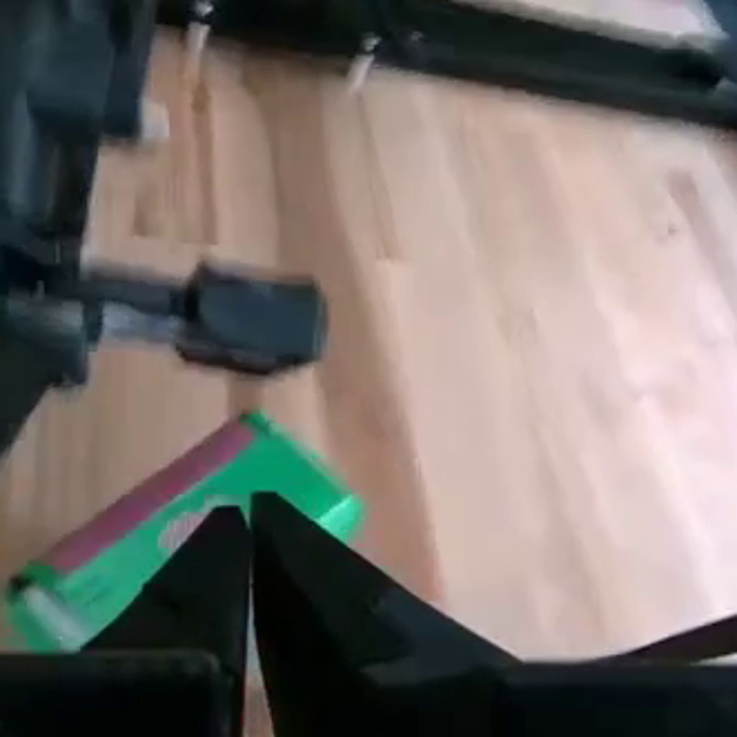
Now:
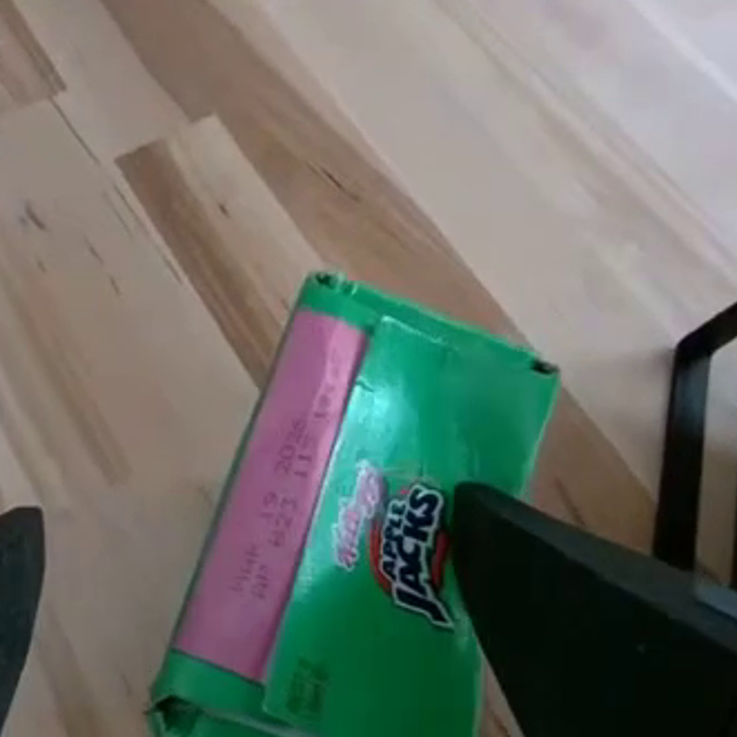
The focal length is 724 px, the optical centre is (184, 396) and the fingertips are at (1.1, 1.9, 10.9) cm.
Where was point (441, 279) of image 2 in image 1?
[396, 512]
